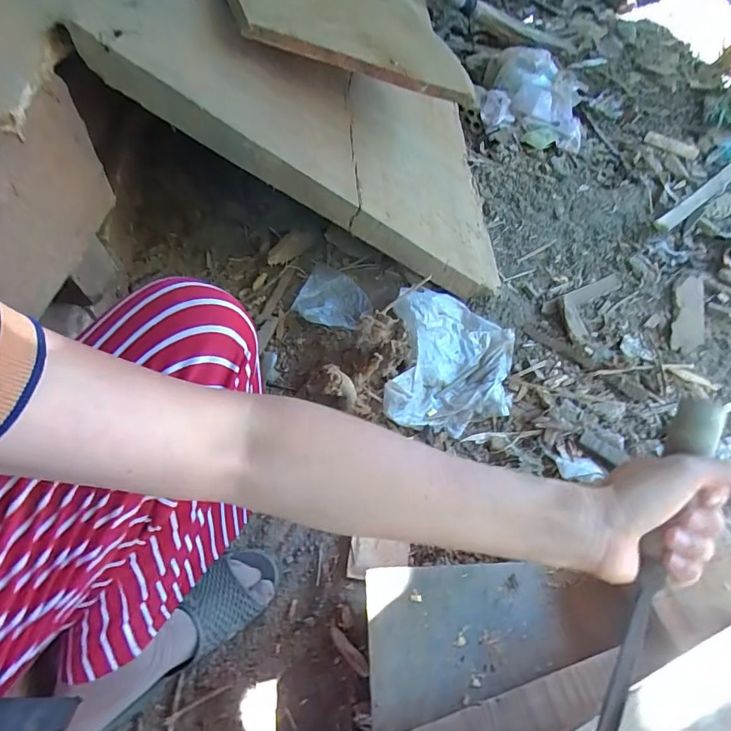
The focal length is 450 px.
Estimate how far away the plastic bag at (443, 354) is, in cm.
74.3
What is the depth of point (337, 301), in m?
0.810
